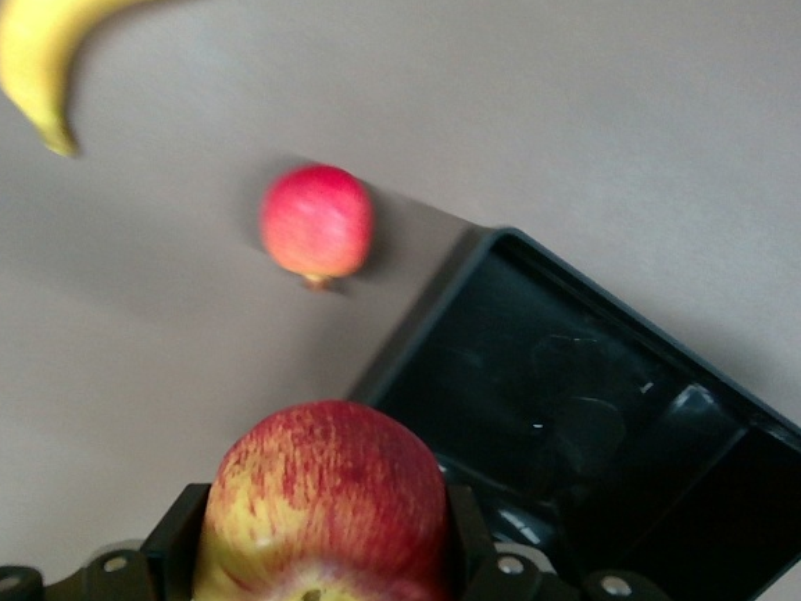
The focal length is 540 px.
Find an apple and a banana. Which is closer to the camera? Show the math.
Apple: at (326, 526), depth: about 12.6 cm
Banana: at (52, 39), depth: about 35.2 cm
Compare the depths: 12.6 < 35.2
Closer: apple
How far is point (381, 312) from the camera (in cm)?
43.3
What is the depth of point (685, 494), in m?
0.471
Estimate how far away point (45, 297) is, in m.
0.437
